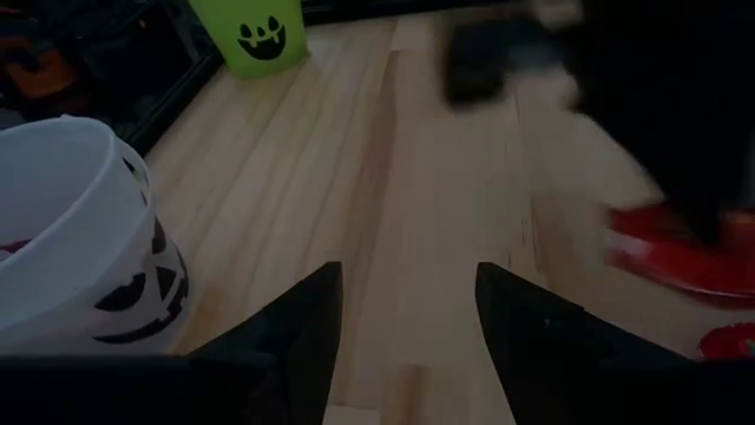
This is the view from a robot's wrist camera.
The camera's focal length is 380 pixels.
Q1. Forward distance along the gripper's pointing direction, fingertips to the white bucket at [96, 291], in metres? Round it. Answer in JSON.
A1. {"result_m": 0.07}

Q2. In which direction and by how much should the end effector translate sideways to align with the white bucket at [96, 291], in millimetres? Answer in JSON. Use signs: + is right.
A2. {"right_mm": -152}

